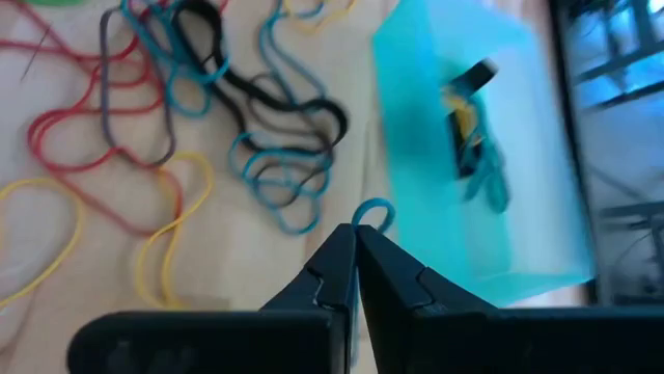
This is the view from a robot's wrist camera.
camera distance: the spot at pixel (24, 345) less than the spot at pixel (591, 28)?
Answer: Yes.
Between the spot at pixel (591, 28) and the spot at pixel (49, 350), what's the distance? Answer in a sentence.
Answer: I'd say 412.8 centimeters.
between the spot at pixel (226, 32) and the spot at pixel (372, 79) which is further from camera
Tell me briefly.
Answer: the spot at pixel (372, 79)
